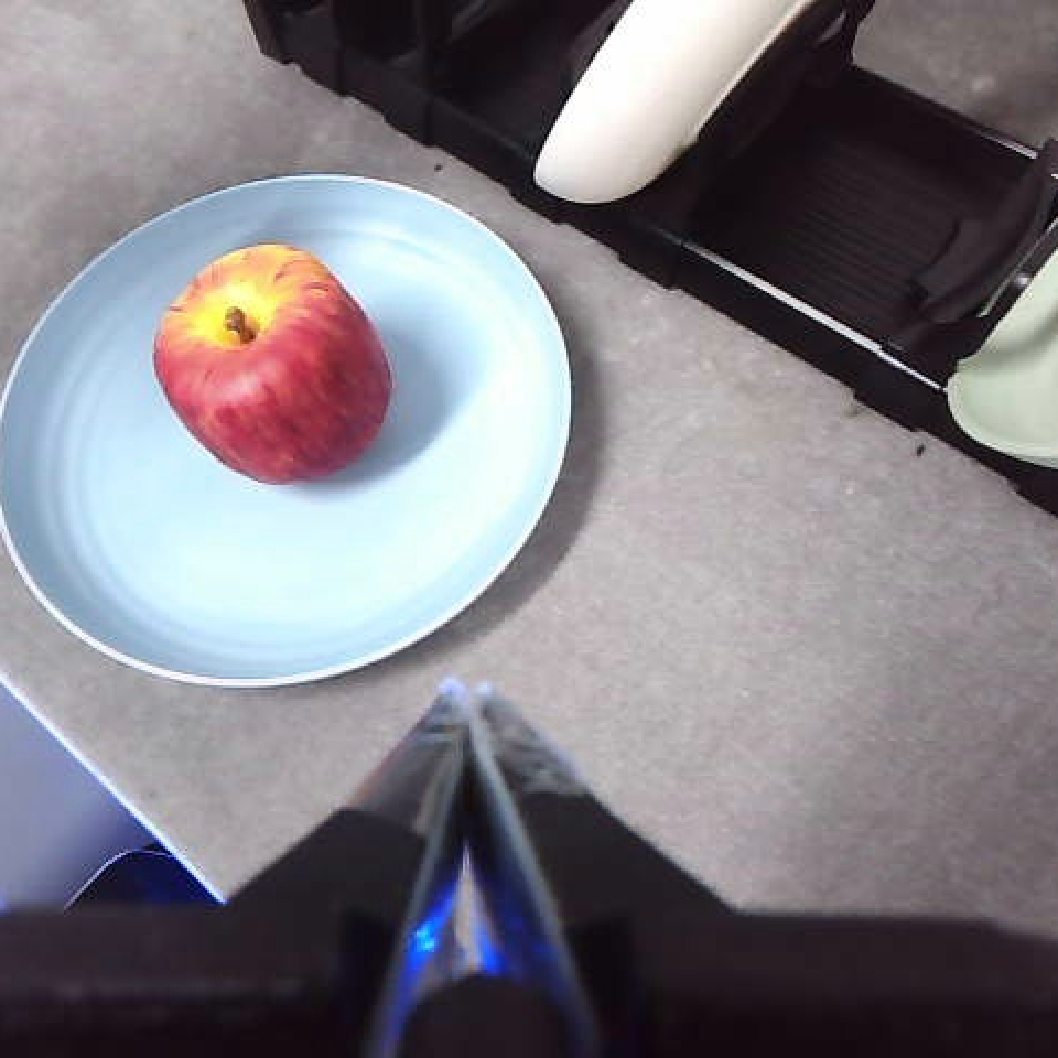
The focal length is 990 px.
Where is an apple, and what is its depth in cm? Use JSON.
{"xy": [272, 364], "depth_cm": 29.4}
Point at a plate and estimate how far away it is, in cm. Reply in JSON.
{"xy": [265, 578], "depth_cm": 33.6}
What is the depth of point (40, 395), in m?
0.360
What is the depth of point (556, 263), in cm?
38.5
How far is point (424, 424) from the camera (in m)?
0.356
